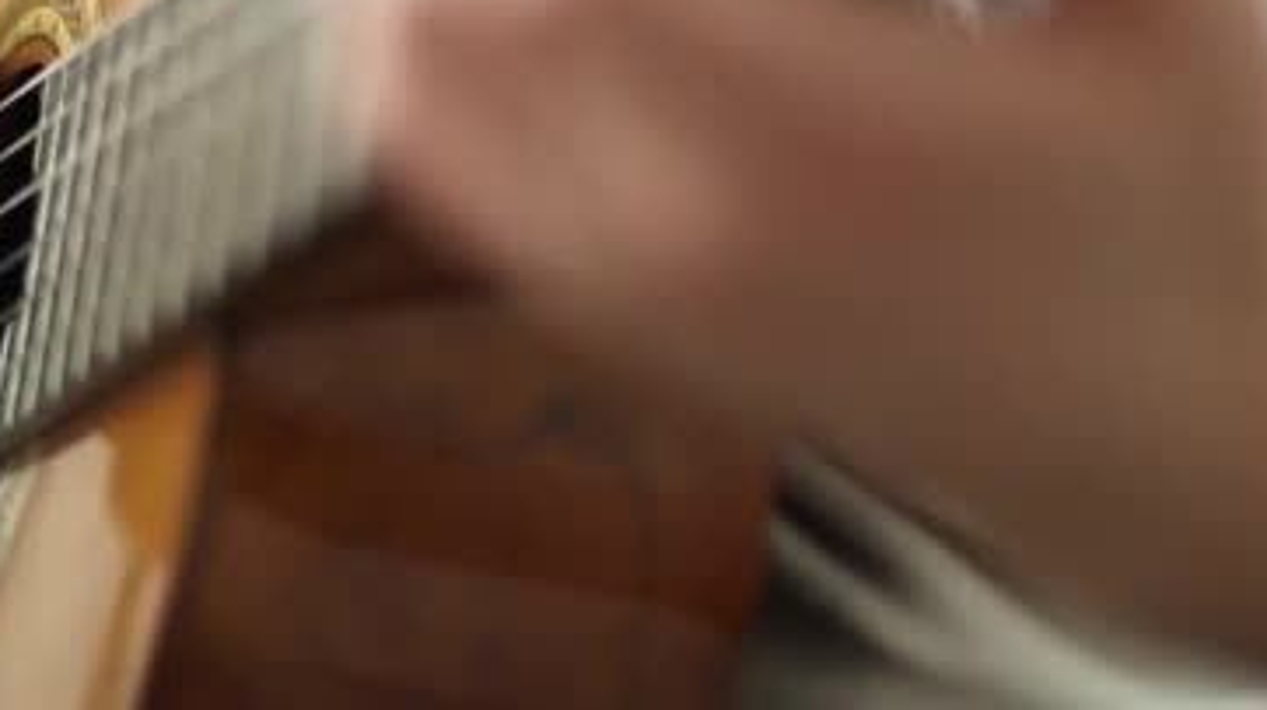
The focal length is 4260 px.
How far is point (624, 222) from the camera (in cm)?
52.5
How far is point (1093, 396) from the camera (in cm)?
53.0
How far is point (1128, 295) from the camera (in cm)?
52.7
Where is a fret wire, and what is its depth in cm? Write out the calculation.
Location: (110, 190)
Opposite edges: (92, 348), (134, 26)
Size in the image = √((134 - 92)² + (348 - 26)²) = 325 px
Real size ≈ 5.4 cm
Depth = focal length · real size / size in the image = 4260 · 5.4 / 325 = 70.8 cm
